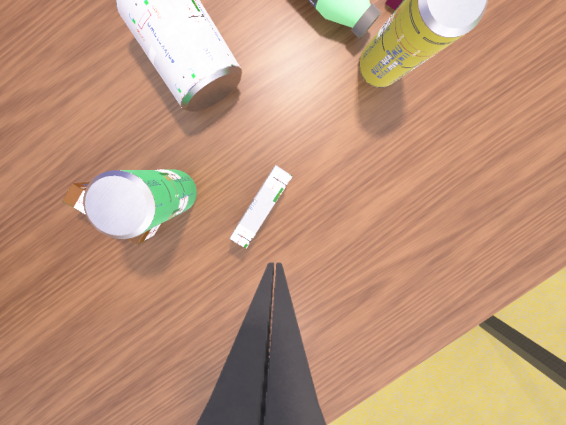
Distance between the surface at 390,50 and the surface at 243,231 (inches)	9
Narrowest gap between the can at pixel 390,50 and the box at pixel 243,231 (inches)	6
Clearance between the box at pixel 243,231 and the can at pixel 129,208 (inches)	2
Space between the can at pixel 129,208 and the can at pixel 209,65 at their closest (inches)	3
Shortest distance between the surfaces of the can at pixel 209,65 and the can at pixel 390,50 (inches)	5
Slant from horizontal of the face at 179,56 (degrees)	13
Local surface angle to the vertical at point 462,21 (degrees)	89
